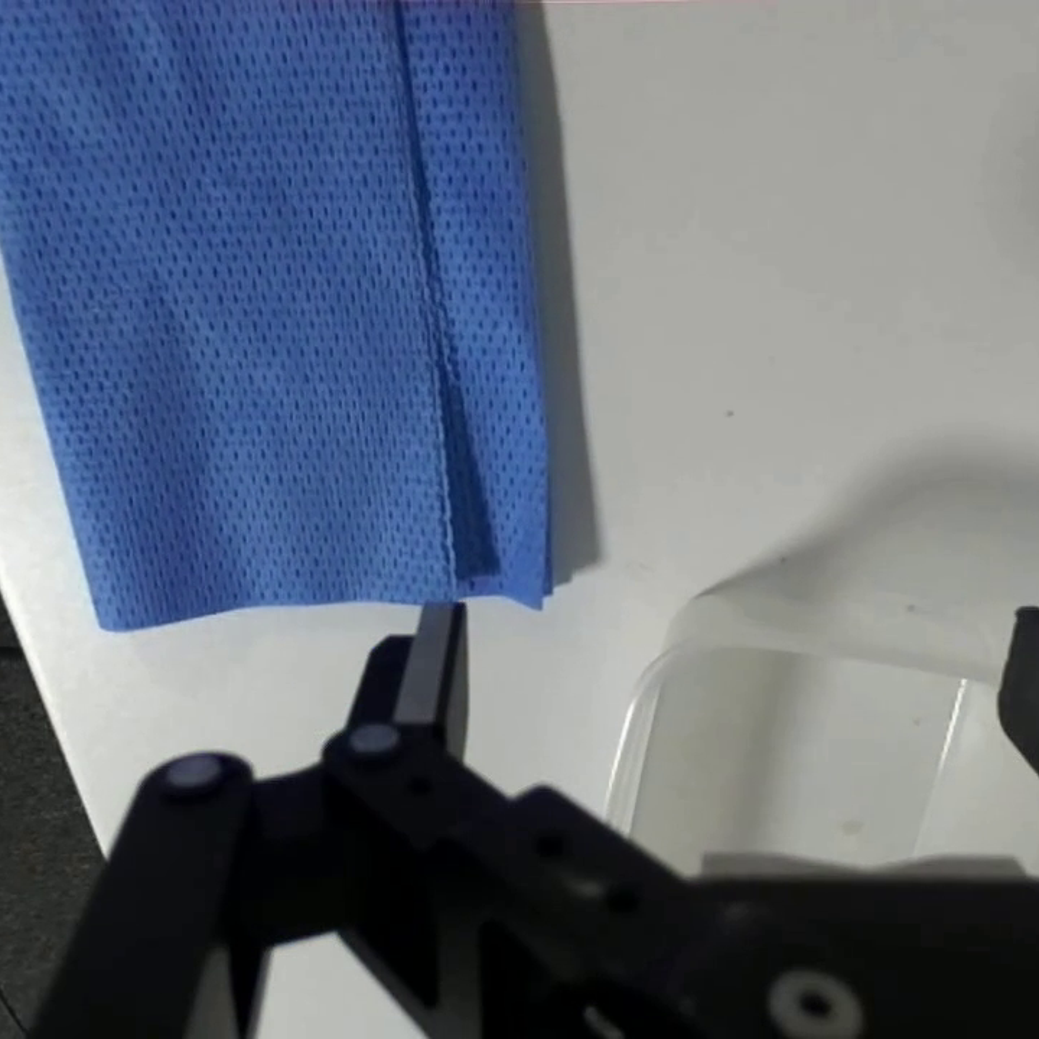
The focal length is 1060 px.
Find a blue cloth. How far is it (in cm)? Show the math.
Pixel: (253, 153)
Edges: (18, 315), (533, 286)
Apparent span = √((533 - 18)² + (315 - 286)²) = 516 px
True span ≈ 13.1 cm
Distance = focal length · true span / apparent span = 1060 · 13.1 / 516 = 26.9 cm
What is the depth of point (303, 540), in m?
0.289
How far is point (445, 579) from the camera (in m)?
0.288
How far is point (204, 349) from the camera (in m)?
0.272
